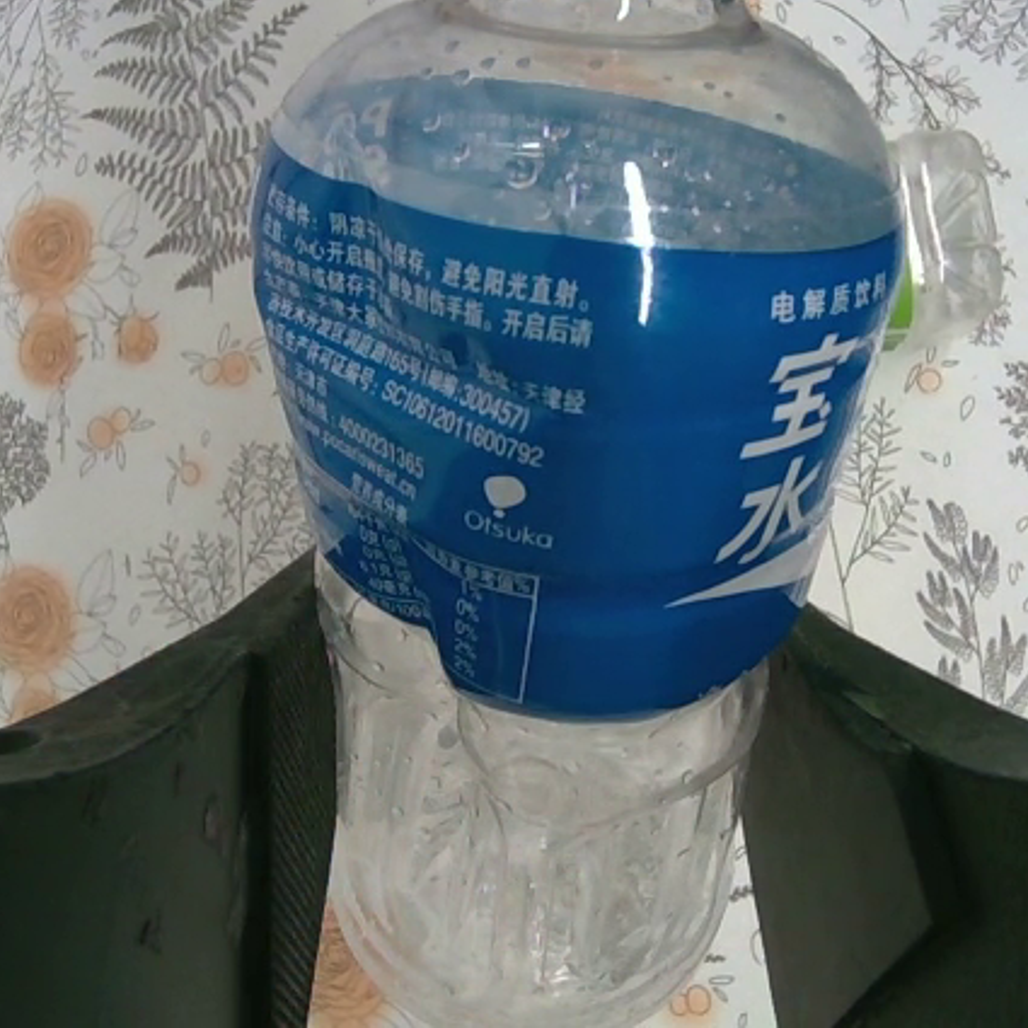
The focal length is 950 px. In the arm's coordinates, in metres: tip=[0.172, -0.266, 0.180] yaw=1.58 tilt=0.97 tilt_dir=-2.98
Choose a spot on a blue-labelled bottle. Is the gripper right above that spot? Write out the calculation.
Blue-labelled bottle: pixel (574, 448)
Spot straight below the gripper: (535, 568)
Offset right in the image ≈ 0.021 m
Offset up in the image ≈ 0.012 m
Image right, in the arm's axes = (cos(yaw), sin(yaw)) = (cos(1.58), sin(1.58)) = (-0.009, 1.000)
Image up, in the arm's axes = (-sin(yaw), cos(yaw)) = (-1.000, -0.009)
Move = offset right × image right + offset up × image up = 0.021 × (-0.009, 1.000) + 0.012 × (-1.000, -0.009) = (-0.012, 0.021) m
Target = tip + move = (0.172, -0.266) + (-0.012, 0.021) = (0.160, -0.245) m
Length of the move = √((-0.012)² + 0.021²) = 0.024 m
Lined up (within 0.02 m)? 0.024 ≥ 0.02, so no
